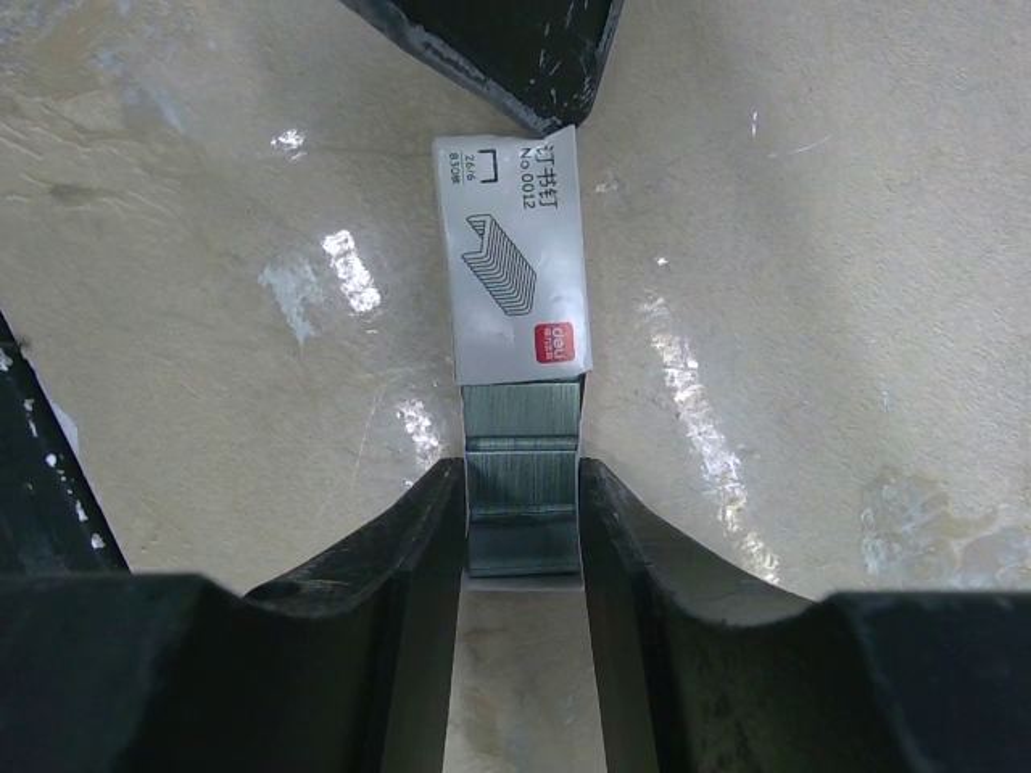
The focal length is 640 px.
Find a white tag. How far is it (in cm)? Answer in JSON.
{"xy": [509, 192], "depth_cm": 13.4}
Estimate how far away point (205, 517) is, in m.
0.160
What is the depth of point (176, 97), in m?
0.152
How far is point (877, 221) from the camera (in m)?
0.150
